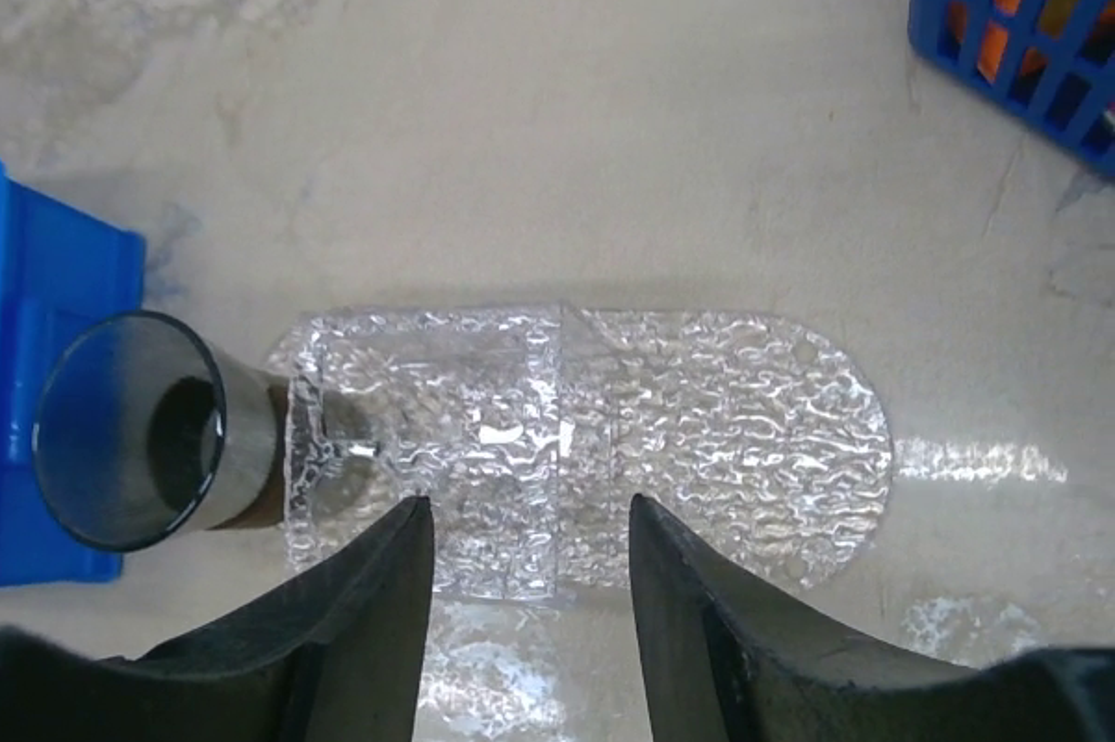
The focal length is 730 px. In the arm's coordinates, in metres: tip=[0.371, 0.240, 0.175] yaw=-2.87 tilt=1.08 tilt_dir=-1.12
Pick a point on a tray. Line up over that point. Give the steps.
Tray: pixel (707, 434)
Going straight down, the gripper lands at: (653, 533)
Offset right in the picture ~ 0.023 m
Offset up in the picture ~ 0.039 m
Picture right, in the arm's axes = (cos(yaw), sin(yaw)) = (cos(-2.87), sin(-2.87)) = (-0.963, -0.268)
Picture up, in the arm's axes = (-sin(yaw), cos(yaw)) = (0.268, -0.963)
Move = offset right * picture right + offset up * picture up = 0.023 * (-0.963, -0.268) + 0.039 * (0.268, -0.963) = (-0.012, -0.044) m
Target = tip + move = (0.371, 0.240) + (-0.012, -0.044) = (0.359, 0.196) m
Distance to move = sqrt((-0.012)**2 + (-0.044)**2) = 0.046 m
Already lined up (within 0.02 m)? 0.046 >= 0.02, so no
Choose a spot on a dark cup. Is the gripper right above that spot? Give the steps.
Dark cup: pixel (141, 455)
Going straight down, the gripper lands at: (653, 533)
Offset right in the picture ~ -0.189 m
Offset up in the picture ~ 0.029 m
Picture right, in the arm's axes = (cos(yaw), sin(yaw)) = (cos(-2.87), sin(-2.87)) = (-0.963, -0.268)
Picture up, in the arm's axes = (-sin(yaw), cos(yaw)) = (0.268, -0.963)
Move = offset right * picture right + offset up * picture up = -0.189 * (-0.963, -0.268) + 0.029 * (0.268, -0.963) = (0.190, 0.023) m
Target = tip + move = (0.371, 0.240) + (0.190, 0.023) = (0.561, 0.263) m
Distance to move = sqrt(0.190**2 + 0.023**2) = 0.191 m
Lined up (within 0.02 m)? 0.191 >= 0.02, so no
